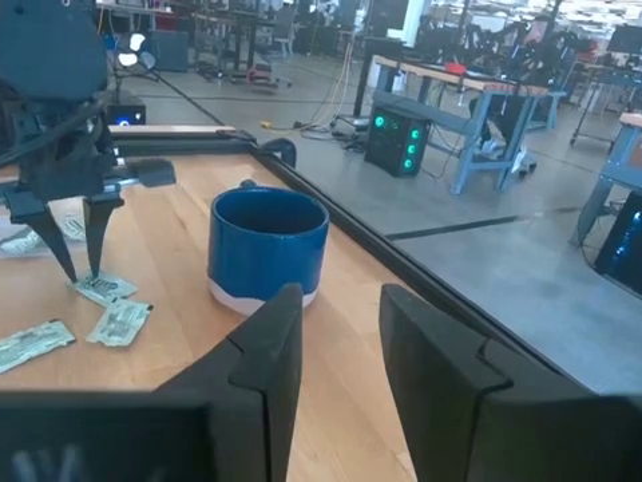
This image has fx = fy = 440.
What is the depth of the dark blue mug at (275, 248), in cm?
36.8
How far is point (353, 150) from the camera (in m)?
3.836
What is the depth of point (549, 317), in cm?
189.3
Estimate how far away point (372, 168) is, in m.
3.472
